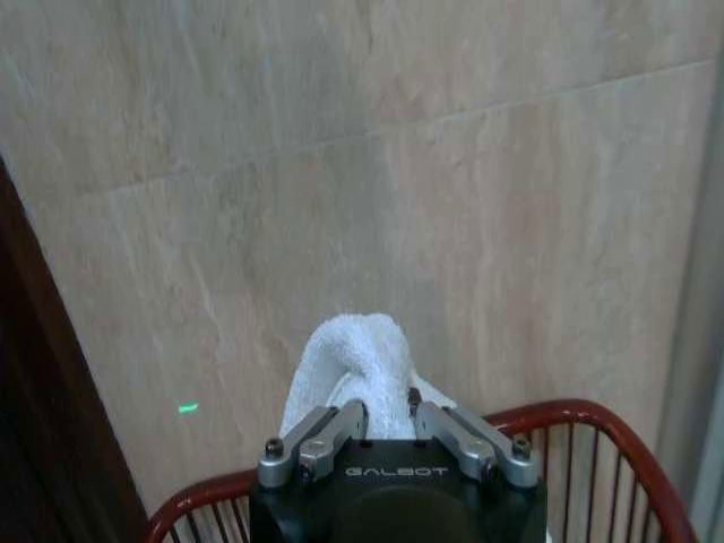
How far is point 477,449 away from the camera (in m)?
0.132

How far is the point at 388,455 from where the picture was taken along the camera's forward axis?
140mm

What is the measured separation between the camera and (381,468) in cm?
13.4

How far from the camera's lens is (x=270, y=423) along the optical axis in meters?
0.342

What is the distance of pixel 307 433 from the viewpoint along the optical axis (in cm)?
14.5

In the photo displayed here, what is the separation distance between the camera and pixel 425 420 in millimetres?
162
